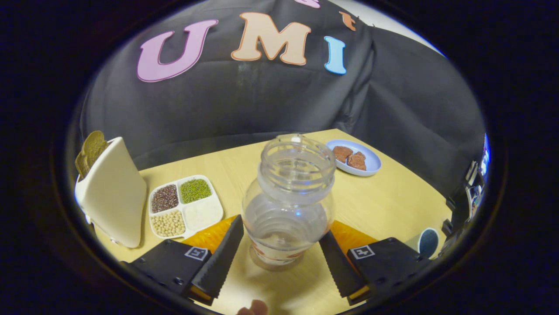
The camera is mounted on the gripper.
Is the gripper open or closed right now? Open, around a clear jar
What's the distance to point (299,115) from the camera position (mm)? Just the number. 621
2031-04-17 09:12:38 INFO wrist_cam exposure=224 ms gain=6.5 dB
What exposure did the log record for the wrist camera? 224 ms
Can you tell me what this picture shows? It shows a gripper's two jaws on either side of a clear jar on a light wooden table, with some dishes around it and a dark cloth behind.
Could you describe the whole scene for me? A fisheye view looks over a light wooden table with a clear, empty-looking jar between two black and orange gripper jaws. To the left are a white holder with flat brownish items in it and a white divided tray of what look like beans or grains, and at the back right is a pale dish holding reddish-brown pieces. Behind the table hangs a dark cloth with colourful letters on it, including a purple U, an orange M and a blue I.
